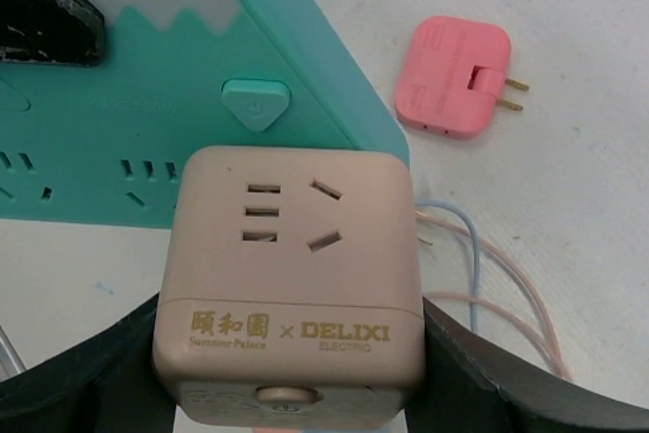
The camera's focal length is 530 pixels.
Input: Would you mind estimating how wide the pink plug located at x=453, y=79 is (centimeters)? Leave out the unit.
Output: 5.8
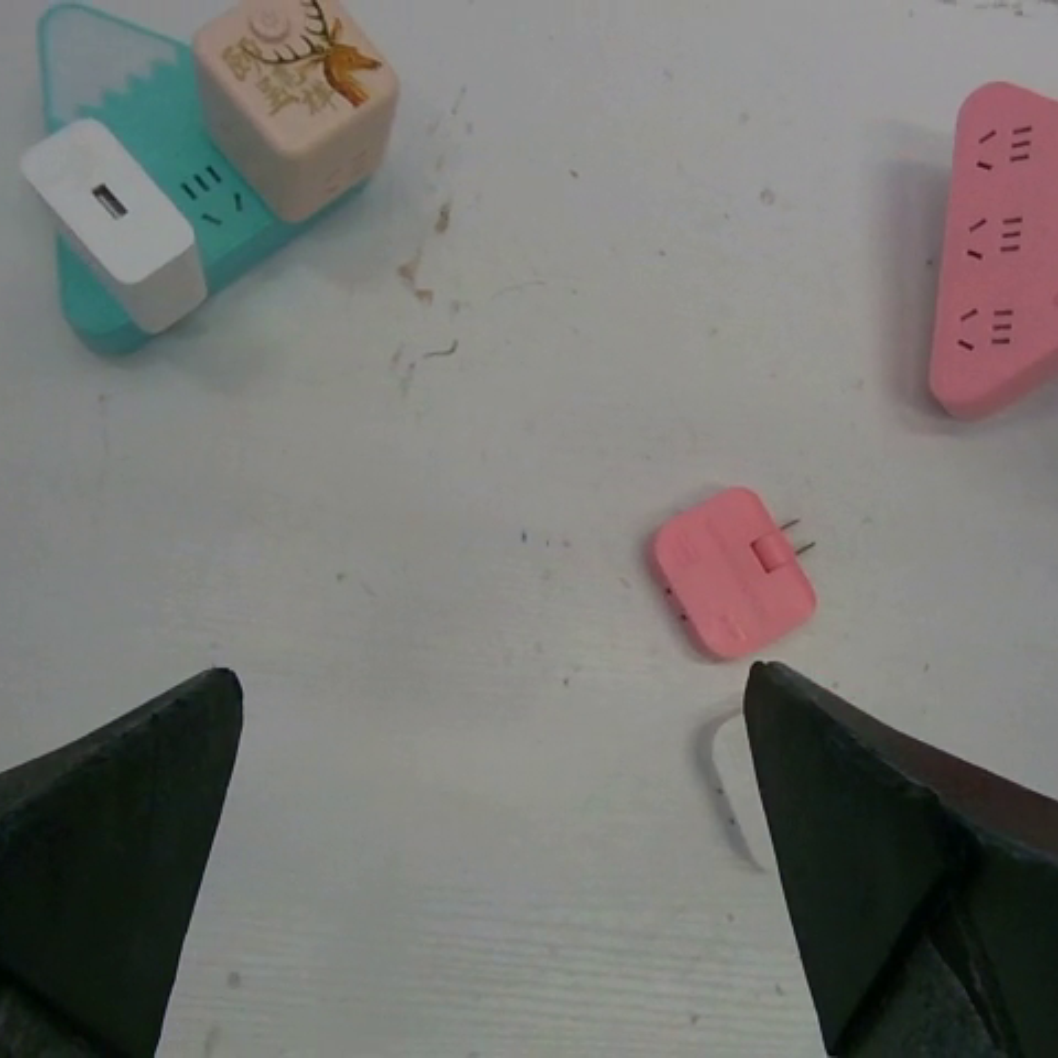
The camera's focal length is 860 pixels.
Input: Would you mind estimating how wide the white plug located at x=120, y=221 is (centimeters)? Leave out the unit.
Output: 3.4
